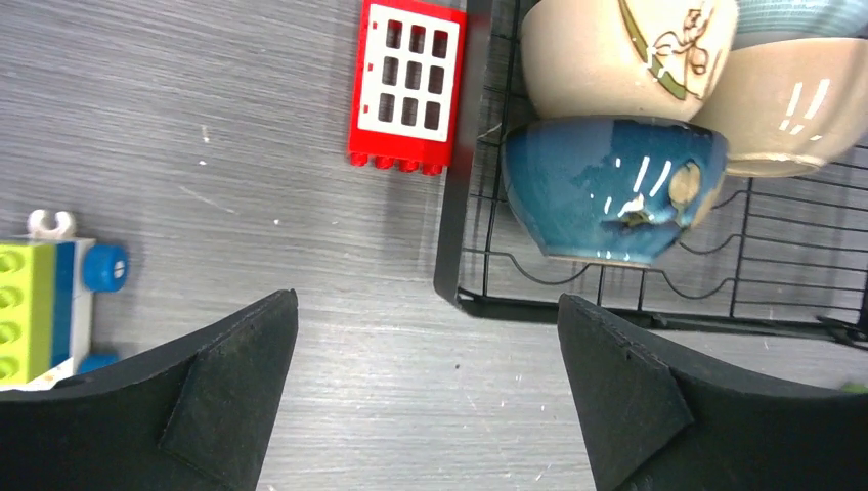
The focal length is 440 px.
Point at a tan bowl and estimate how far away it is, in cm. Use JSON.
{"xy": [785, 107], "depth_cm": 25.3}
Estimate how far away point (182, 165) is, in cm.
26.7
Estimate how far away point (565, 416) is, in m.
0.349
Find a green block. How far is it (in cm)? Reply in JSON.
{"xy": [28, 260], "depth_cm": 19.5}
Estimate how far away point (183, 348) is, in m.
0.093
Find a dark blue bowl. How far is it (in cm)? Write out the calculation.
Pixel: (613, 179)
Opposite edges: (505, 186), (716, 194)
Apparent span = sqrt((716 - 505)^2 + (194 - 186)^2) = 211 px
True span ≈ 10.5 cm
Distance = focal length * true span / apparent span = 440 * 10.5 / 211 = 21.9 cm
